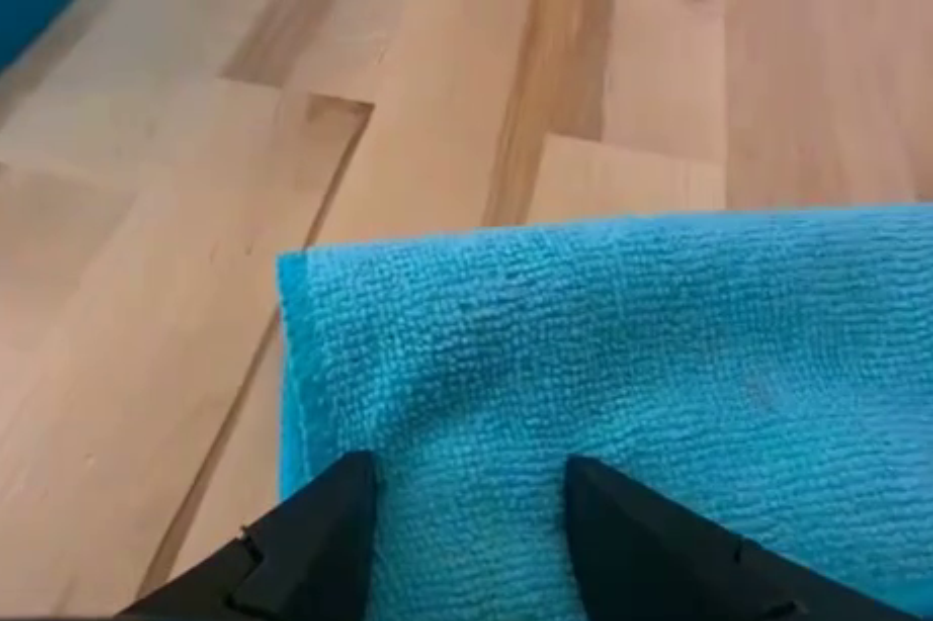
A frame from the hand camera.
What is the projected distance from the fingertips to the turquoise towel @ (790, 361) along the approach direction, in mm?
Approximately 25 mm.

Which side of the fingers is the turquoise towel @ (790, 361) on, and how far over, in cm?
Right: 6.4 cm.

